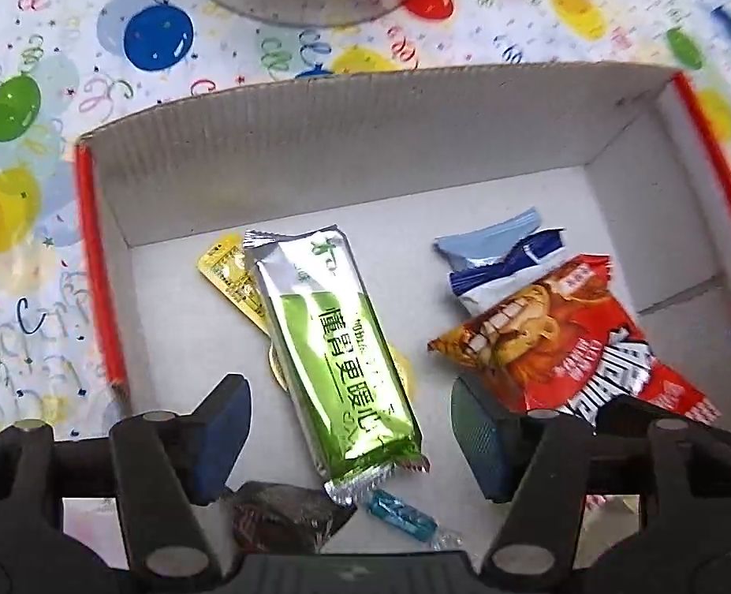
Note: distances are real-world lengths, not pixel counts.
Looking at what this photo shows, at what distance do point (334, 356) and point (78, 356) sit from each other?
12.6 centimetres

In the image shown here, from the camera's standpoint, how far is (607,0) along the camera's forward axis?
0.410 meters

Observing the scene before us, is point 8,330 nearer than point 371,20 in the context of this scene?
Yes

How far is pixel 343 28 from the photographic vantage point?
0.345m

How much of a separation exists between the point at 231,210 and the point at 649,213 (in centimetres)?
22.6

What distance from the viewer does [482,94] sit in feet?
0.796

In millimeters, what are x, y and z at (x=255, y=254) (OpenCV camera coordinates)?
(-50, -19, 264)

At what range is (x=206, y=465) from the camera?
104 millimetres

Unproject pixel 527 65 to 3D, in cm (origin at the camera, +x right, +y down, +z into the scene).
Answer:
(6.9, -9.6, 22.9)

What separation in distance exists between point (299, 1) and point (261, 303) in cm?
18.9

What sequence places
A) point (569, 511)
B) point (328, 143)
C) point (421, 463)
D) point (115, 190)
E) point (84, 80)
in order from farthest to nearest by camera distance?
point (84, 80)
point (421, 463)
point (328, 143)
point (115, 190)
point (569, 511)

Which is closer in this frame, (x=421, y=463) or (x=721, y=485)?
(x=721, y=485)

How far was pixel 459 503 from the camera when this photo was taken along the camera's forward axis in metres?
0.282

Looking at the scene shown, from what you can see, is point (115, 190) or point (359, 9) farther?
point (359, 9)

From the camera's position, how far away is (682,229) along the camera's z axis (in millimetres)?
281

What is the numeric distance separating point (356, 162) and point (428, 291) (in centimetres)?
8.1

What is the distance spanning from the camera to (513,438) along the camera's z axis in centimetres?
10.2

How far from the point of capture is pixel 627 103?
0.918 ft

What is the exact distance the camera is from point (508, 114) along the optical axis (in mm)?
265

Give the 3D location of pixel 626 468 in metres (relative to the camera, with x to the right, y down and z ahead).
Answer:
(0.044, 0.030, 0.091)

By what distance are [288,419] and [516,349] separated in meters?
0.111

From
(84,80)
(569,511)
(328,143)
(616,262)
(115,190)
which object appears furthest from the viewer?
(616,262)
